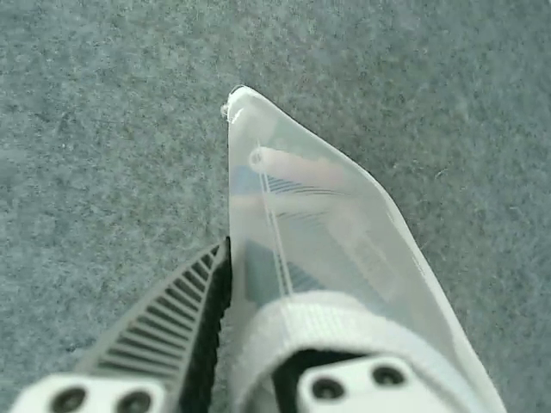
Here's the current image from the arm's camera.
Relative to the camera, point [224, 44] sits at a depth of 0.24 m.
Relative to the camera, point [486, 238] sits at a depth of 0.29 m.
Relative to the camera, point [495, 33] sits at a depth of 0.27 m.
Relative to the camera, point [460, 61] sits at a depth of 0.27 m.
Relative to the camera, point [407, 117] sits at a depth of 0.27 m.
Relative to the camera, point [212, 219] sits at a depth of 0.25 m.
